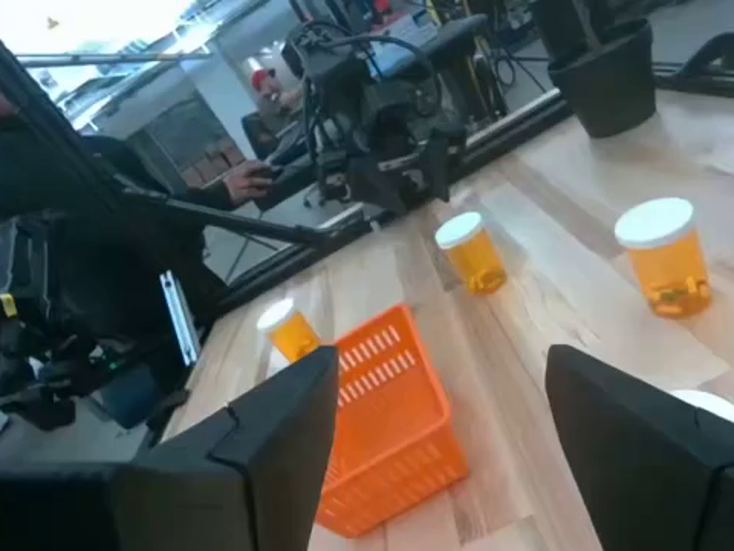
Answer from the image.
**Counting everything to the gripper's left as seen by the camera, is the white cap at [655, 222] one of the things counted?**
no

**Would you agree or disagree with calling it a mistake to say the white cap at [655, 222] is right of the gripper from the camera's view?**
disagree

